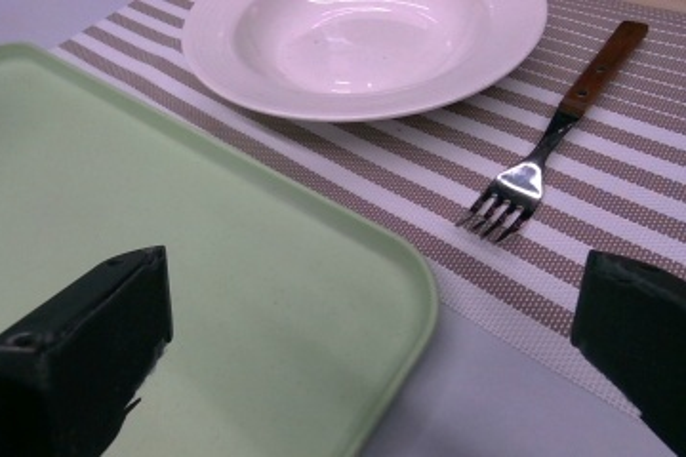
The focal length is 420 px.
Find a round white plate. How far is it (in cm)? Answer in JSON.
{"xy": [359, 48], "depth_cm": 26.7}
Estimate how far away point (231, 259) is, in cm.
18.9
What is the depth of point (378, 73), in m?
0.25
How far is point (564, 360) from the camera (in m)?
0.15
